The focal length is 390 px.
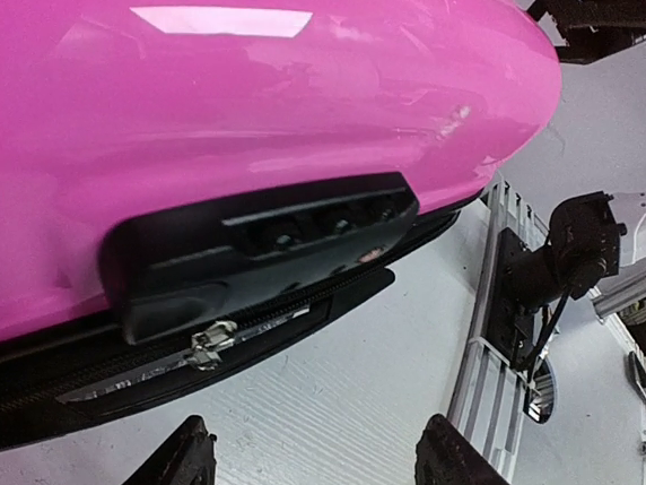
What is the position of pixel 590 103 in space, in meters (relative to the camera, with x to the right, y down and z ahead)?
(0.361, -0.186, 0.412)

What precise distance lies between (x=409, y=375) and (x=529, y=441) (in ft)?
0.545

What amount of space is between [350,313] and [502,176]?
37.6 cm

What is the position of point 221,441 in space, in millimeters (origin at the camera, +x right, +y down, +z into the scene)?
(-60, 118, 203)

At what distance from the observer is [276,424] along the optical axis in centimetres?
22.6

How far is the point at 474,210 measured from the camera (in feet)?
1.622

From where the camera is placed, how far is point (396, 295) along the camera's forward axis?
0.338 meters

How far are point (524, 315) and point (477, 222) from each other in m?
0.144

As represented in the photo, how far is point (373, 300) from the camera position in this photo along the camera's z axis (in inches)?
12.66

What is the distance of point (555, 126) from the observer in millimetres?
452

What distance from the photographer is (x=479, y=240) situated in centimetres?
46.3

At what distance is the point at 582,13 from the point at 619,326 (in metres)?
0.731

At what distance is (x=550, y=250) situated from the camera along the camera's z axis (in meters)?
0.370

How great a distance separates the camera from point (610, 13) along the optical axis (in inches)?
4.89

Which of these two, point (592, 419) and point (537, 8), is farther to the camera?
point (592, 419)

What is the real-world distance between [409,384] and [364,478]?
0.290 feet

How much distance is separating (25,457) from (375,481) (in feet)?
0.732

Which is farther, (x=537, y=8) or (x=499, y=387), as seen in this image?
(x=499, y=387)

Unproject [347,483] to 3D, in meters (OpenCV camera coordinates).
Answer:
(0.017, 0.162, 0.226)

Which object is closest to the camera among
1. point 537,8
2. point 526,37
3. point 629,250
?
point 526,37

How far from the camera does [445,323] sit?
354mm

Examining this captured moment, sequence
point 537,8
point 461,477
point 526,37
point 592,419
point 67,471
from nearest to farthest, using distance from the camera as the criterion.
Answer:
point 461,477 → point 526,37 → point 67,471 → point 537,8 → point 592,419

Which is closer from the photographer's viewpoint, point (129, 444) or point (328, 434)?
point (129, 444)
